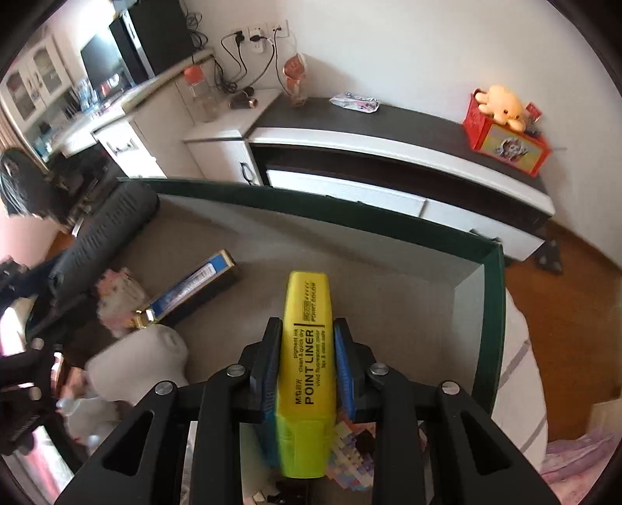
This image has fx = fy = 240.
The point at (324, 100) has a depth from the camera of 0.828 m.
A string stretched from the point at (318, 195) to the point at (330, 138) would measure 0.698 m.
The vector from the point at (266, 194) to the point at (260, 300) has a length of 0.066 m.
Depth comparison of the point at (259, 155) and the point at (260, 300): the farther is the point at (259, 155).
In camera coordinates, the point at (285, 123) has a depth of 0.767 m.
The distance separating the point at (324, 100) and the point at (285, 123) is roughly 0.240 m.
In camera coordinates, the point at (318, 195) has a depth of 0.113 m.
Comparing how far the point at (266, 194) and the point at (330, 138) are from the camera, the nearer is the point at (266, 194).
